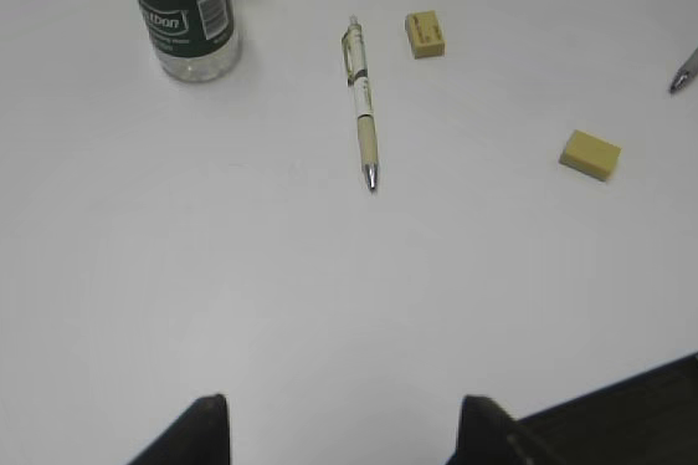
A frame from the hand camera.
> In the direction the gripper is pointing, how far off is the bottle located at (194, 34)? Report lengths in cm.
Approx. 32 centimeters.
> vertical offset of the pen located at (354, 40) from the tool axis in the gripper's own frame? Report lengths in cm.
Up: 7 centimeters.
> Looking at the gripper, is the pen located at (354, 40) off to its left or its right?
Right.
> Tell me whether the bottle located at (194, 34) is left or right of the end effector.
Left.
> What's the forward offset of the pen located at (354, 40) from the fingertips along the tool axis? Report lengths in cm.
Approx. 36 centimeters.
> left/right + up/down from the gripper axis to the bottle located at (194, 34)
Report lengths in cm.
Left: 9 centimeters / up: 8 centimeters.
